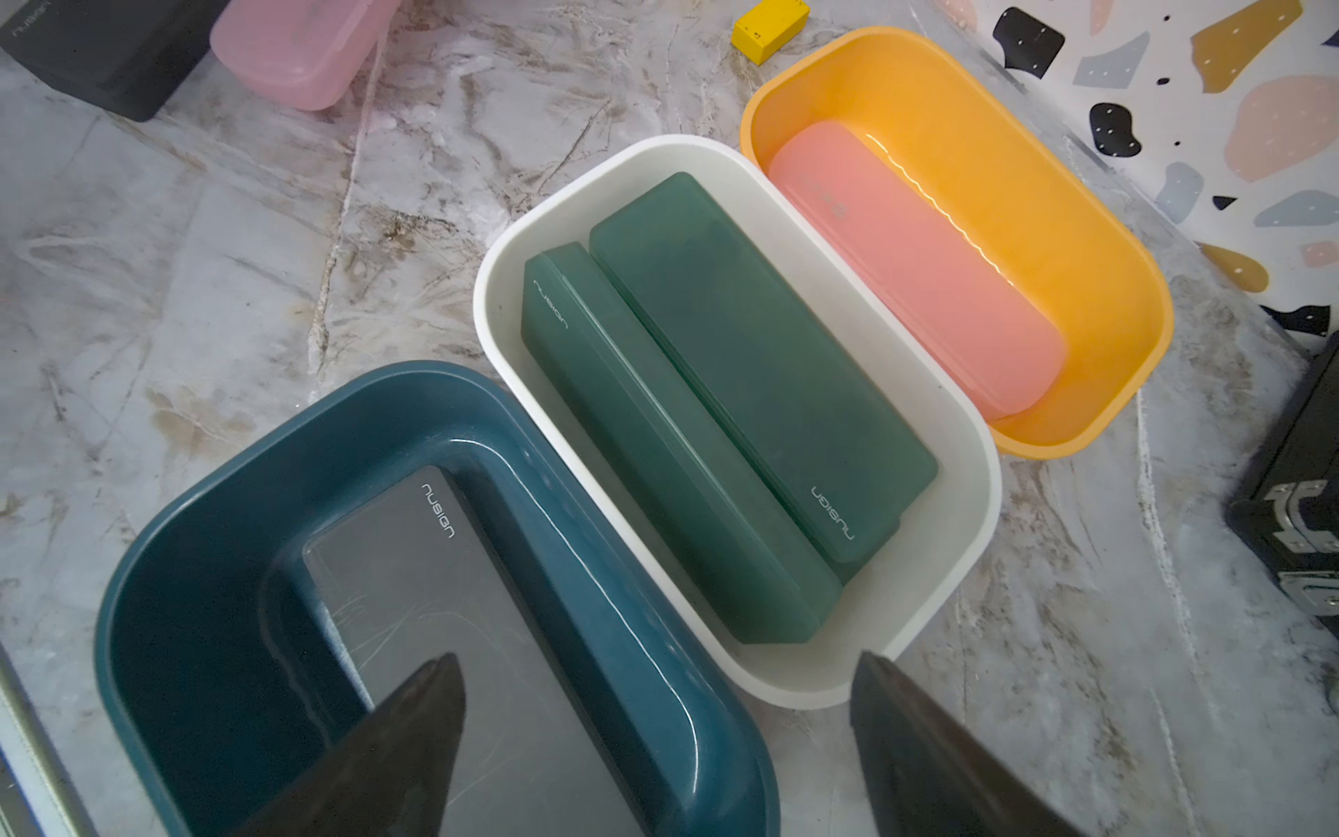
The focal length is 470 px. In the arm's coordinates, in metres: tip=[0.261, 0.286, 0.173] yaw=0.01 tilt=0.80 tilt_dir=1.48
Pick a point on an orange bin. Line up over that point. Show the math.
Orange bin: at (881, 82)
Spot straight below the gripper: (631, 627)
Gap right in the image ≈ 0.154 m
Gap up in the image ≈ 0.312 m
Image right, in the arm's axes = (cos(yaw), sin(yaw)) = (cos(0.01), sin(0.01)) = (1.000, 0.010)
Image up, in the arm's axes = (-sin(yaw), cos(yaw)) = (-0.010, 1.000)
Move = gap right × image right + gap up × image up = 0.154 × (1.000, 0.010) + 0.312 × (-0.010, 1.000) = (0.151, 0.314) m
Goal = tip + move = (0.261, 0.286) + (0.151, 0.314) = (0.412, 0.600) m
Distance to move = √(0.151² + 0.314²) = 0.348 m
Lined up to begin with (within 0.02 m)? 0.348 ≥ 0.02, so no
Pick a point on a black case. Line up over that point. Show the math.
Black case: at (114, 54)
Spot straight below the gripper: (631, 627)
Gap right in the image ≈ -0.303 m
Gap up in the image ≈ 0.282 m
Image right, in the arm's axes = (cos(yaw), sin(yaw)) = (cos(0.01), sin(0.01)) = (1.000, 0.010)
Image up, in the arm's axes = (-sin(yaw), cos(yaw)) = (-0.010, 1.000)
Move = gap right × image right + gap up × image up = -0.303 × (1.000, 0.010) + 0.282 × (-0.010, 1.000) = (-0.306, 0.279) m
Goal = tip + move = (0.261, 0.286) + (-0.306, 0.279) = (-0.045, 0.565) m
Distance to move = √((-0.306)² + 0.279²) = 0.414 m
Lined up to begin with (within 0.02 m)? 0.414 ≥ 0.02, so no
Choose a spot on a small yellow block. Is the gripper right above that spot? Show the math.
Small yellow block: at (755, 30)
Spot straight below the gripper: (631, 627)
Gap right in the image ≈ 0.080 m
Gap up in the image ≈ 0.379 m
Image right, in the arm's axes = (cos(yaw), sin(yaw)) = (cos(0.01), sin(0.01)) = (1.000, 0.010)
Image up, in the arm's axes = (-sin(yaw), cos(yaw)) = (-0.010, 1.000)
Move = gap right × image right + gap up × image up = 0.080 × (1.000, 0.010) + 0.379 × (-0.010, 1.000) = (0.076, 0.380) m
Goal = tip + move = (0.261, 0.286) + (0.076, 0.380) = (0.337, 0.666) m
Distance to move = √(0.076² + 0.380²) = 0.388 m
Lined up (within 0.02 m)? 0.388 ≥ 0.02, so no
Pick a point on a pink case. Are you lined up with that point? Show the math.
Pink case: at (295, 47)
Spot straight below the gripper: (631, 627)
Gap right in the image ≈ -0.215 m
Gap up in the image ≈ 0.306 m
Image right, in the arm's axes = (cos(yaw), sin(yaw)) = (cos(0.01), sin(0.01)) = (1.000, 0.010)
Image up, in the arm's axes = (-sin(yaw), cos(yaw)) = (-0.010, 1.000)
Move = gap right × image right + gap up × image up = -0.215 × (1.000, 0.010) + 0.306 × (-0.010, 1.000) = (-0.218, 0.304) m
Goal = tip + move = (0.261, 0.286) + (-0.218, 0.304) = (0.043, 0.590) m
Distance to move = √((-0.218)² + 0.304²) = 0.374 m
Lined up (within 0.02 m)? 0.374 ≥ 0.02, so no
